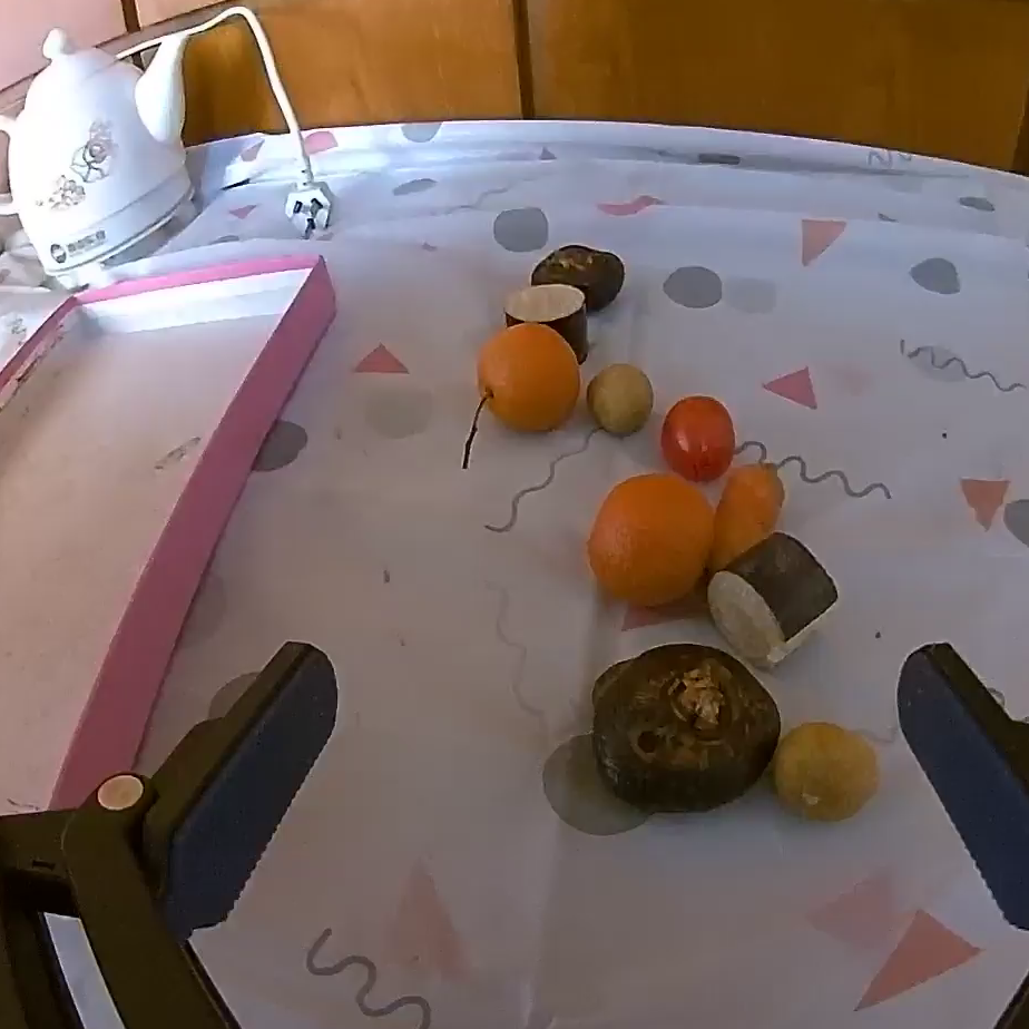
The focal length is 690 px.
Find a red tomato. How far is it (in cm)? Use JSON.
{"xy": [695, 432], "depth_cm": 23.7}
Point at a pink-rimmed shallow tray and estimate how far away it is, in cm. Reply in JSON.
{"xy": [76, 542], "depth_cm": 21.1}
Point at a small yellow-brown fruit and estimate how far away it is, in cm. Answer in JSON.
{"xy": [825, 768], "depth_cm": 14.8}
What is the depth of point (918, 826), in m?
0.15
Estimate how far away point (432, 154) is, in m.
0.47
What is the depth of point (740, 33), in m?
0.42
